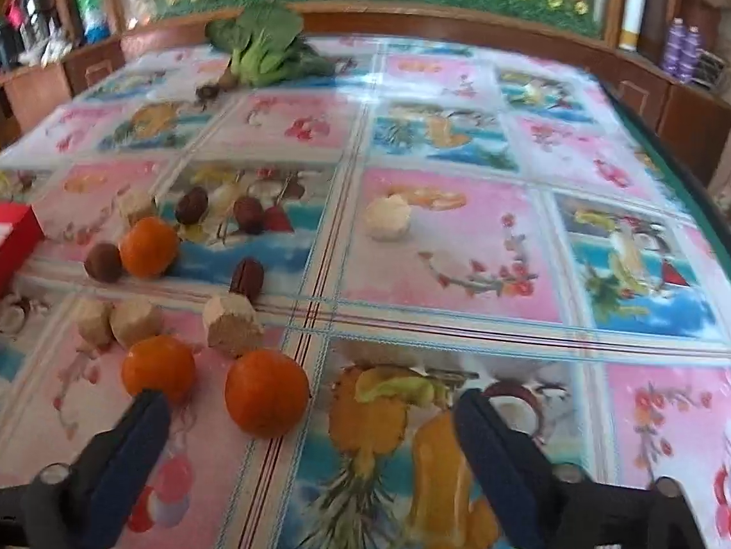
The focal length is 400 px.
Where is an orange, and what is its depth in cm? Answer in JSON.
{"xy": [264, 388], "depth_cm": 13.0}
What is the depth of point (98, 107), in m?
0.421
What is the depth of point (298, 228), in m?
0.226
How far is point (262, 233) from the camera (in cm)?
22.6
